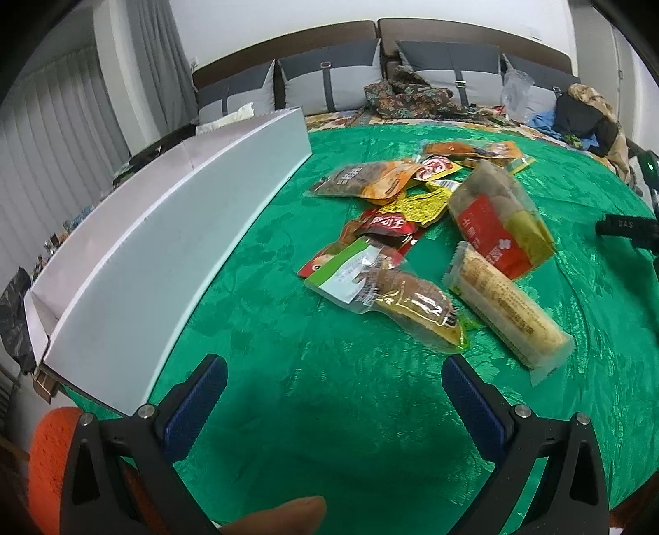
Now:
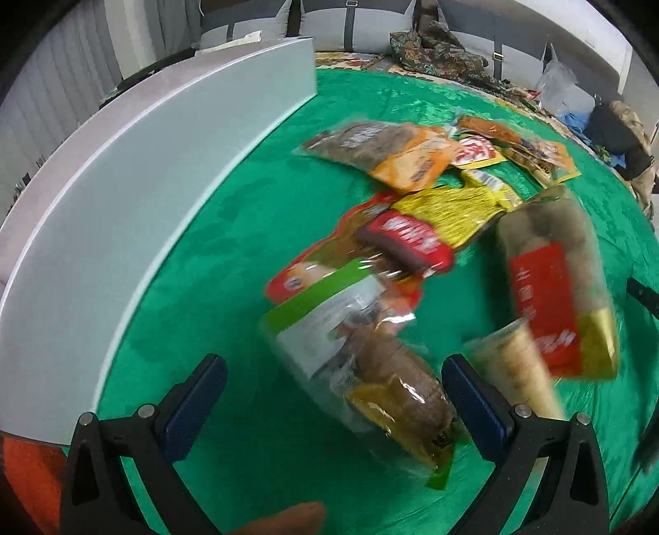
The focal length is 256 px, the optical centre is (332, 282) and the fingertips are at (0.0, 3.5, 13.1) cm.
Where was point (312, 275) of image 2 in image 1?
[328, 260]
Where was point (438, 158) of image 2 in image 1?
[403, 176]
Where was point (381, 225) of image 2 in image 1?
[369, 223]
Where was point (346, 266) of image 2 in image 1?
[353, 243]
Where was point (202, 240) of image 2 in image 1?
[247, 256]
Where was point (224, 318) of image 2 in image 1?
[271, 295]
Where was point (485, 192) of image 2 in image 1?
[443, 190]
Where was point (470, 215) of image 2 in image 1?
[431, 206]
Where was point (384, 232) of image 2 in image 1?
[371, 225]
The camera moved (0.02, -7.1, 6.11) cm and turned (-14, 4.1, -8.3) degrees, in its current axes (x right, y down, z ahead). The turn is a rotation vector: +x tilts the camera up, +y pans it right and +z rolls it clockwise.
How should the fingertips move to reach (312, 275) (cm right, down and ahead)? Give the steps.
Same point in image 1: (328, 260)
Lens distortion: small
With the camera's turn undone = (328, 260) rotated by (14, -4.1, 8.3) degrees = (317, 193)
Shift in y = 193 - 275 = -82 px
Pixels from centre = 193 - 282 = -89 px
Depth = (focal length * move down - pixels from centre * move ahead) / shift = (256 * (-7.1) - (-89) * 6.11) / (-82) = (-1817.6 - (-543.79)) / (-82) = -1273.81 / (-82) = 15.5 cm
Right of the camera = (x - centre x) * depth / focal length = (312 - 332) * 15.5 / 256 = -1.2 cm
Down from the camera = (y - centre y) * depth / focal length = (275 - 282) * 15.5 / 256 = -0.4 cm
From the fingertips = (right, down, depth) - fingertips = (-1.2, -0.4, 15.5) - (0.0, 3.5, 13.1) = (-1.2, -3.9, 2.4) cm
Would the fingertips close on that exact spot? no
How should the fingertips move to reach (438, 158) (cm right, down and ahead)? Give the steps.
Same point in image 1: (403, 176)
Lens distortion: too large to triangulate
Estimated depth: about 17.3 cm
Right of the camera: about 8.3 cm
Down from the camera: about -9.9 cm
From the fingertips = (right, down, depth) - fingertips = (8.3, -9.9, 17.3) - (0.0, 3.5, 13.1) = (8.3, -13.4, 4.2) cm
Would the fingertips close on that exact spot? no
